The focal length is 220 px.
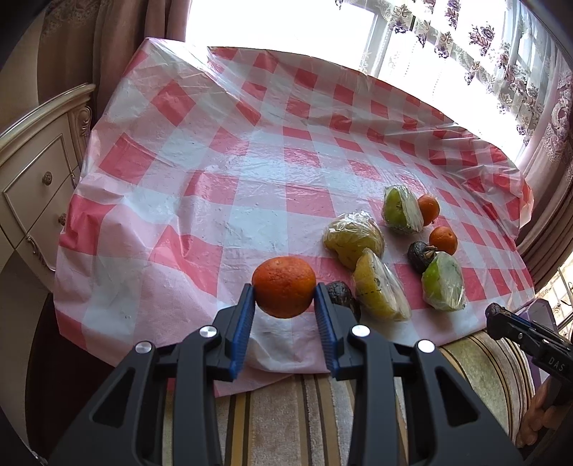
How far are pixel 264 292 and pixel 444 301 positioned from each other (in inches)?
6.52

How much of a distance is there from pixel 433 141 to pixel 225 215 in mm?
666

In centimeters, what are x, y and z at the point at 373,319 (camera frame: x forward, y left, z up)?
(16.5, -7.3, -6.9)

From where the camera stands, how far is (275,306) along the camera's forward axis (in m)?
0.11

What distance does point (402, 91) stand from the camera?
0.50 m

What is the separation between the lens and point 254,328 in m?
0.14

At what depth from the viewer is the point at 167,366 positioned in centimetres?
6.1

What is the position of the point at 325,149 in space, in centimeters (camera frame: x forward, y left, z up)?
(37.9, -7.3, 15.8)

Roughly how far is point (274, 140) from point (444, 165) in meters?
0.53

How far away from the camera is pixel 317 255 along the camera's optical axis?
201mm

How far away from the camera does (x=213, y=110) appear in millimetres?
296

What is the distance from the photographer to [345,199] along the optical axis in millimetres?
274

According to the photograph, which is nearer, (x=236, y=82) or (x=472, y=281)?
(x=472, y=281)

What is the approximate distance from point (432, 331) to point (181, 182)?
1.010 feet

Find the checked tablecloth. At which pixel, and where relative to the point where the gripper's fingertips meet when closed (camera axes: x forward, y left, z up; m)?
(215,172), offset (0.127, 0.087, 0.113)

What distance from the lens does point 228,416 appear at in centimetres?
9.9

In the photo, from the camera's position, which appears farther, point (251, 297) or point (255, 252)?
point (255, 252)

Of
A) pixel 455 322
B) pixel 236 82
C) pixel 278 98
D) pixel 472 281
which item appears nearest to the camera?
pixel 455 322
